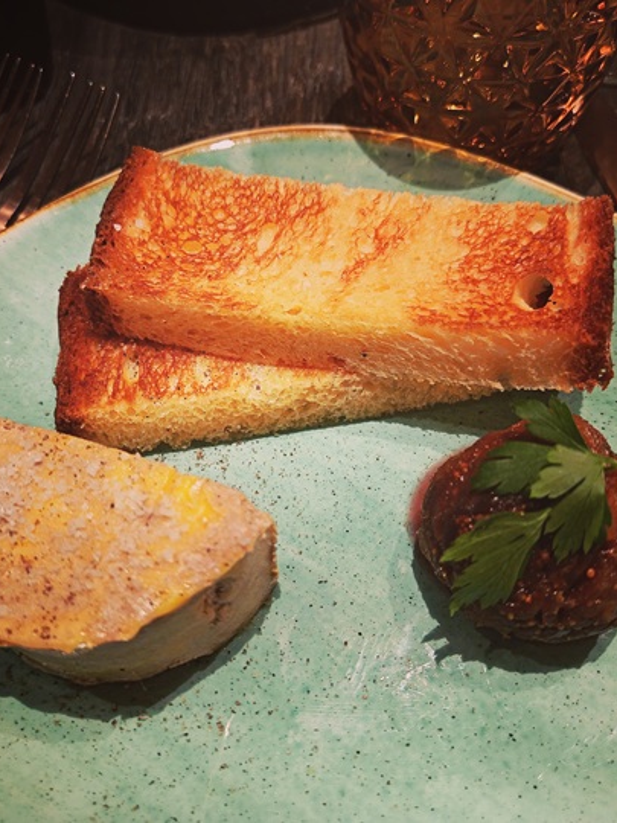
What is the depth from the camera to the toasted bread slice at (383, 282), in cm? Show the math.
Edges: (91, 245), (614, 302)
Actual size across the line of sight ≈ 12.0 cm
Apparent size = sqrt((614 - 91)^2 + (302 - 245)^2) = 526 px
Focal length ≈ 760 px
Depth = focal length * actual size / apparent size = 760 * 12.0 / 526 = 17.3 cm
